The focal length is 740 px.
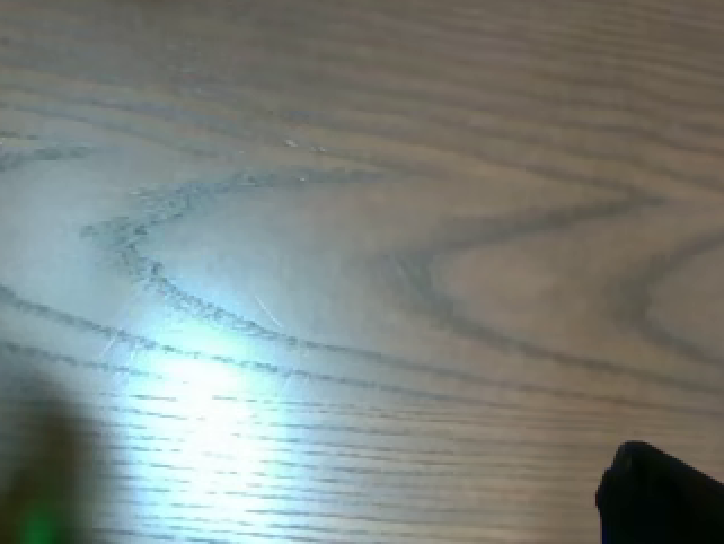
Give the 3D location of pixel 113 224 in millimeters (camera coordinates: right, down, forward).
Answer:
(-91, -17, 259)

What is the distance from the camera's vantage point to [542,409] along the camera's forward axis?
335mm

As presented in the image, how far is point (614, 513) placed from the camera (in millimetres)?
97

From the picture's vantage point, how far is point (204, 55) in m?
0.248

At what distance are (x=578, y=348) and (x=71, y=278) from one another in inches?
8.30

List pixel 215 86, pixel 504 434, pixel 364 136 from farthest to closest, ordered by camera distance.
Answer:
pixel 504 434
pixel 364 136
pixel 215 86

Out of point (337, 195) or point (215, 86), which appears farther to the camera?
point (337, 195)

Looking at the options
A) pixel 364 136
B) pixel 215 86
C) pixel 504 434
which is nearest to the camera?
pixel 215 86

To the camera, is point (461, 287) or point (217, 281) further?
point (461, 287)

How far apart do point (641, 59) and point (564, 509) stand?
200mm

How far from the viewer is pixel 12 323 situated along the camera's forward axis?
0.857 feet

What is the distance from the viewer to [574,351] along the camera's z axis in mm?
329

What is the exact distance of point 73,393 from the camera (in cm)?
27.7

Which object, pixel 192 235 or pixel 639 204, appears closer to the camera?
pixel 192 235

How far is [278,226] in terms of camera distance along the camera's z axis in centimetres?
27.6

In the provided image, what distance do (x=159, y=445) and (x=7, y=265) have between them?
9.6 cm

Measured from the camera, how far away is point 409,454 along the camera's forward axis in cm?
32.7

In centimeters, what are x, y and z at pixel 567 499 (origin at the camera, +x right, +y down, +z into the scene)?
(9.0, 10.3, 35.6)

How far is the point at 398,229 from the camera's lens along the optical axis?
0.289 m

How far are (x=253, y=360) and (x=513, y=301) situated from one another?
4.26 inches

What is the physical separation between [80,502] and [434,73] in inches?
8.73

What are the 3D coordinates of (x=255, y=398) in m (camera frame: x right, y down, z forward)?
(-0.044, 0.051, 0.298)
